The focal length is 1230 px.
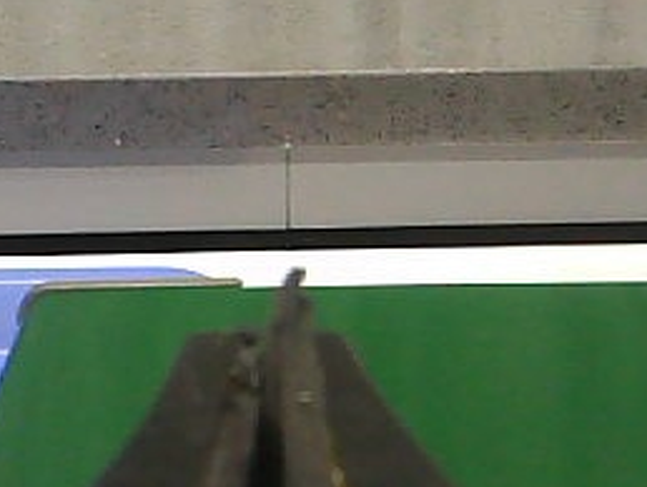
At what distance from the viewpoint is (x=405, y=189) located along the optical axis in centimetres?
63.5

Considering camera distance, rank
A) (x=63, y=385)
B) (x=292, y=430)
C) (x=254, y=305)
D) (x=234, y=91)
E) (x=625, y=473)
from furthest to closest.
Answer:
(x=234, y=91) > (x=254, y=305) > (x=63, y=385) > (x=625, y=473) > (x=292, y=430)

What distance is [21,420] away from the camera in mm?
372

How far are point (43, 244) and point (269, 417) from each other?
1.806ft

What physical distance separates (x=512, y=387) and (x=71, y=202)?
0.313 meters

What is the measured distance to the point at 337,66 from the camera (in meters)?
0.606

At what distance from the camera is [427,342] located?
1.349 feet

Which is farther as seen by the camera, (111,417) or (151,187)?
(151,187)

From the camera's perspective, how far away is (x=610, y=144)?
0.624m

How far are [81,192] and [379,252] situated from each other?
15.7 centimetres

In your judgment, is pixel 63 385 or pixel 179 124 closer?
pixel 63 385

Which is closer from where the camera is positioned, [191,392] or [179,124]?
[191,392]

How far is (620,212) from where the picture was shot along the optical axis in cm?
64.9

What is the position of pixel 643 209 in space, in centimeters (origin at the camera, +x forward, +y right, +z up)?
(64.9, 16.6, 1.8)

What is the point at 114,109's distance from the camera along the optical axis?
60.0cm

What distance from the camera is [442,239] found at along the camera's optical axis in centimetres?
65.0

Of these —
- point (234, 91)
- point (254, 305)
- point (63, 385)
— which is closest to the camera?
point (63, 385)

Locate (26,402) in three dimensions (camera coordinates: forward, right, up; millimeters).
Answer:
(380, -91, -49)

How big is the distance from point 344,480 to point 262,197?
1.797 ft

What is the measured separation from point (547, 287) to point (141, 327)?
14.4 cm

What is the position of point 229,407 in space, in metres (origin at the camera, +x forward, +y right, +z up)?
(0.104, -0.008, -0.014)

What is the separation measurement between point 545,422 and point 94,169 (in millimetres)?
321

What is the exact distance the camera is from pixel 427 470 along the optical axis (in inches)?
3.58
